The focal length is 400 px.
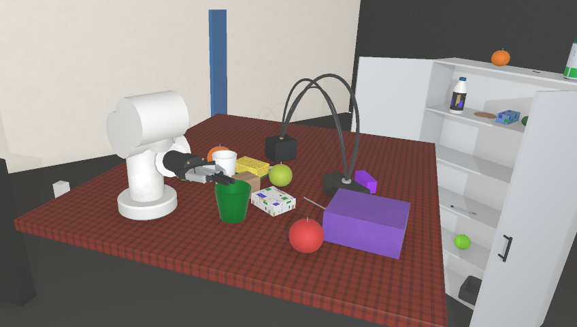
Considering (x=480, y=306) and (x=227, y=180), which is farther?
(x=480, y=306)

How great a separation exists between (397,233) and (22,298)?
6.188ft

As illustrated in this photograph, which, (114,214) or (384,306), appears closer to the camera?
(384,306)

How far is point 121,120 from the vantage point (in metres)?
0.85

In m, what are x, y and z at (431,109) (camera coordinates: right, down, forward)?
(0.703, -0.267, 1.998)

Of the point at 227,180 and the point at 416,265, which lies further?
the point at 416,265

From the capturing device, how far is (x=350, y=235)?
33.93 inches

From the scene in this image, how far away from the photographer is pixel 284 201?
990 millimetres

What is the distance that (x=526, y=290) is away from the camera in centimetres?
169.3

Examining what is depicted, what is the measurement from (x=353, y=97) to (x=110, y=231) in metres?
0.70

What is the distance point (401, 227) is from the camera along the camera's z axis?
0.82m

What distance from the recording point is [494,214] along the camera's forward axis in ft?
6.52

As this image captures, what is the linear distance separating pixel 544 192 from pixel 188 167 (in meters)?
1.33

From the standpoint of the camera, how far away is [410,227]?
0.96 m

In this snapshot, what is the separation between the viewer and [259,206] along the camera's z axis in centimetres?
101.1

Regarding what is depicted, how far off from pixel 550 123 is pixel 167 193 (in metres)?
1.26

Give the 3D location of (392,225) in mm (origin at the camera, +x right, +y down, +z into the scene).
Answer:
(212, 126, 828)
